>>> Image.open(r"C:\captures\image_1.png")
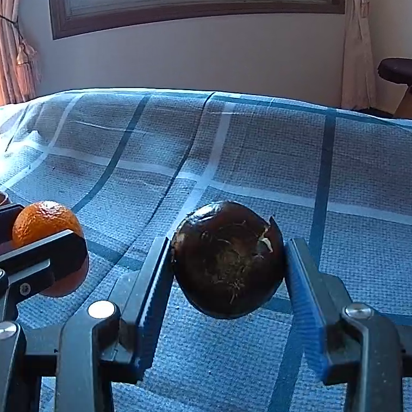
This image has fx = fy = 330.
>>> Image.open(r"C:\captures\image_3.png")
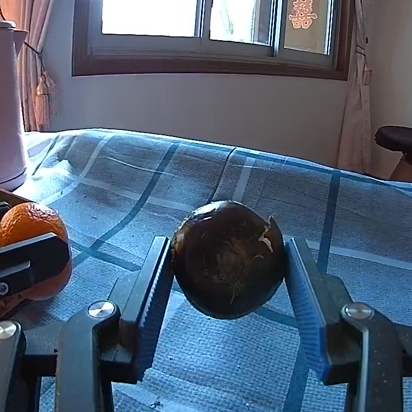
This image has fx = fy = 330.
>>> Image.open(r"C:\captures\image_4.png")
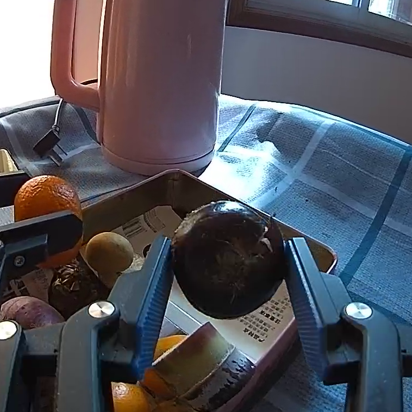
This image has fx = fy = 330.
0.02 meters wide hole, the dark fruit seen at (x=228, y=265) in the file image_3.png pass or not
no
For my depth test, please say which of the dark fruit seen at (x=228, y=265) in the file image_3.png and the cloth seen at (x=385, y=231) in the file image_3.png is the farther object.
the cloth
